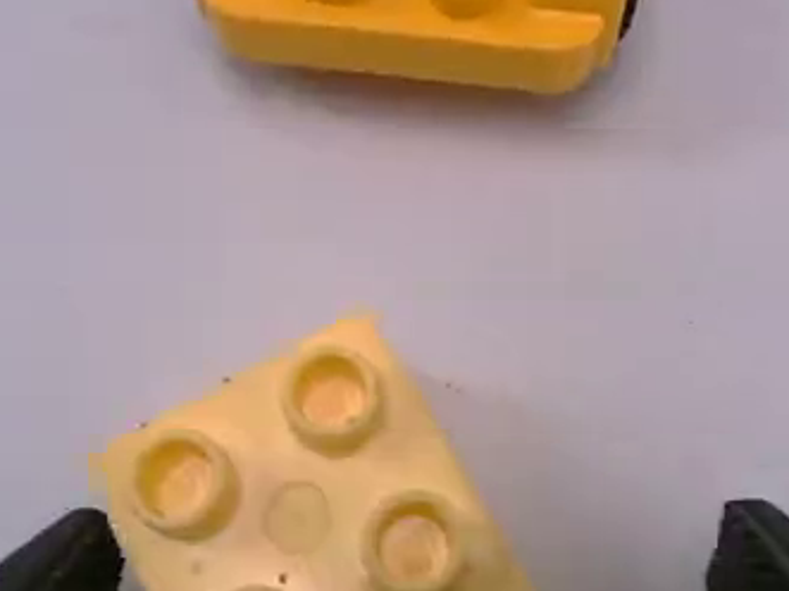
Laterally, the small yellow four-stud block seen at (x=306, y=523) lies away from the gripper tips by 0.011 m to the left.
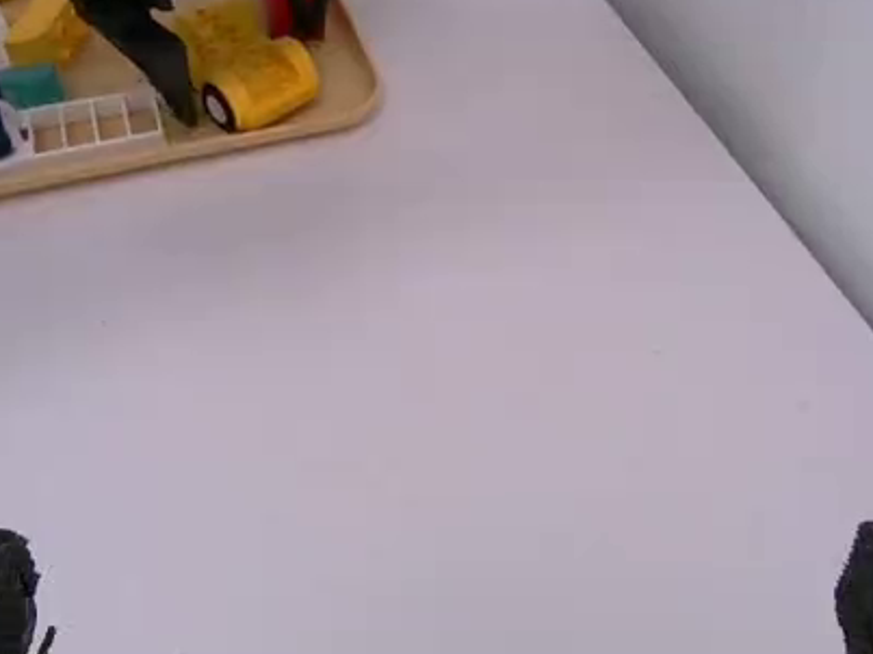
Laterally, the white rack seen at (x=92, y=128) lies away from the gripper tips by 0.182 m to the left.
